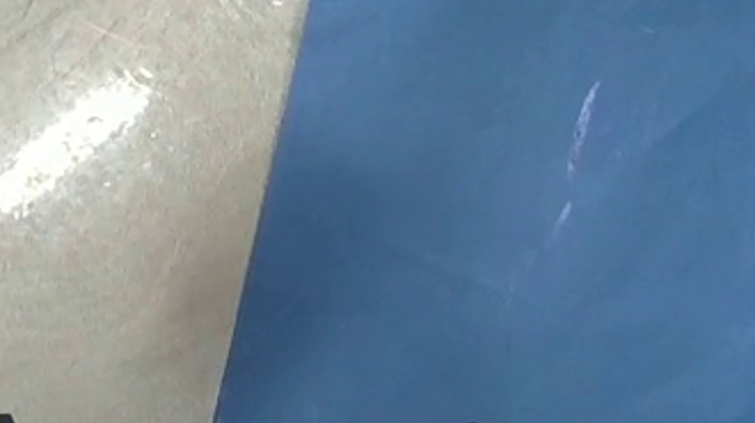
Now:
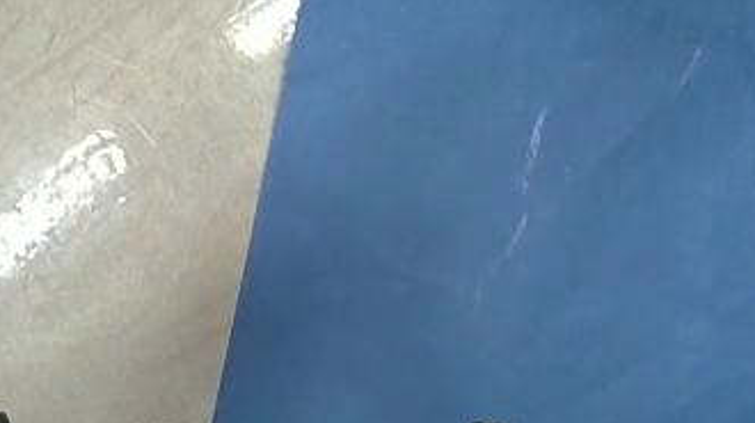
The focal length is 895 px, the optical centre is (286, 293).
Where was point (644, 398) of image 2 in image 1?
[679, 412]
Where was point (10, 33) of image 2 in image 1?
out of view
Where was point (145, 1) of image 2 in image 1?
out of view
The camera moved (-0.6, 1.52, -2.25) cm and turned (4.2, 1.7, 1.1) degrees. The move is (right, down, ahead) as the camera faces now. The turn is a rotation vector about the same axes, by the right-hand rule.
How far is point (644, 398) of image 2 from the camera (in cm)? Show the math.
In image 1: (679, 412)
Lens distortion: small
Corrected for the turn = (679, 412) rotated by (-4.2, -1.7, -1.1) degrees = (655, 470)
Shift in y = 470 - 398 = 72 px
Pixels from centre = 470 - 293 = 177 px
Depth = (focal length × move down - pixels from centre × move ahead) / shift = (895 × 1.52 - 177 × (-2.25)) / 72 = (1360.4 - (-398.25)) / 72 = 1758.65 / 72 = 24.4 cm
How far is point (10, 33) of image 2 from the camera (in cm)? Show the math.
In image 1: out of view, so can't triangulate
Estimated depth ≈ 22.7 cm
